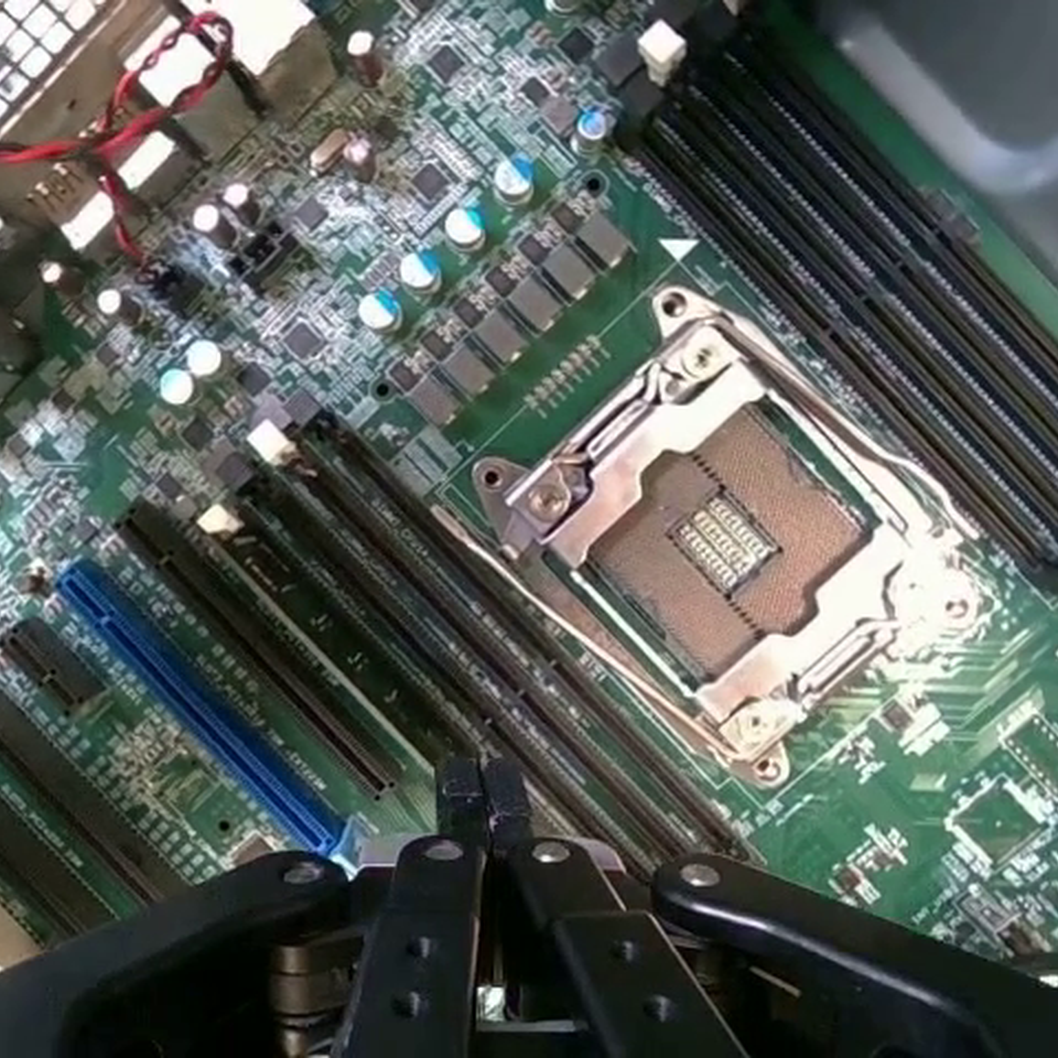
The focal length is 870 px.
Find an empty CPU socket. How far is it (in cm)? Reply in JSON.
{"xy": [728, 558], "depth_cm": 19.8}
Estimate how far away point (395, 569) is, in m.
0.200
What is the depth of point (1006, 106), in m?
0.170
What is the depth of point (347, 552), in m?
0.203
